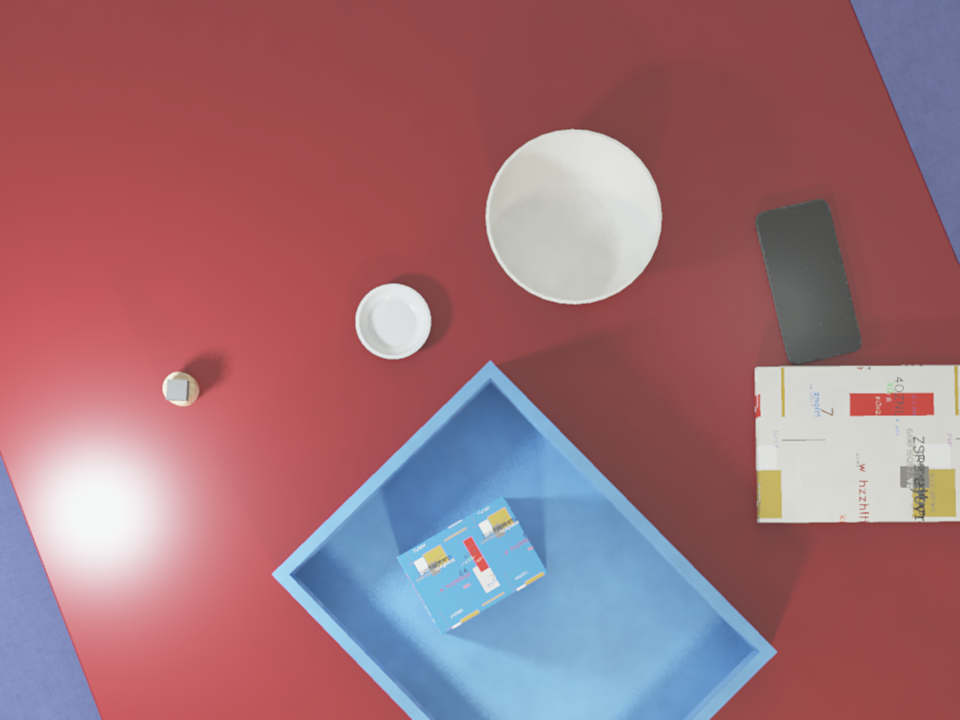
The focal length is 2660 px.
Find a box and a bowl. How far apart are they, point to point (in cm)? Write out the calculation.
Box: at (472, 565), depth ≈ 259.2 cm
Bowl: at (573, 216), depth ≈ 270.5 cm
Difference across the image ≈ 36.1 cm
Depth difference = 270.5 - 259.2 = 11.3 cm
Straight-line distance = √(difference across the image² + depth difference²) = √(36.1² + 11.3²) = 37.8 cm
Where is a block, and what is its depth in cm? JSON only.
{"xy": [177, 390], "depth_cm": 264.3}
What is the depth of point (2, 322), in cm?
270.7
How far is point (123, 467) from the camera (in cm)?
269.3
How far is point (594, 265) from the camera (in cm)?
269.8
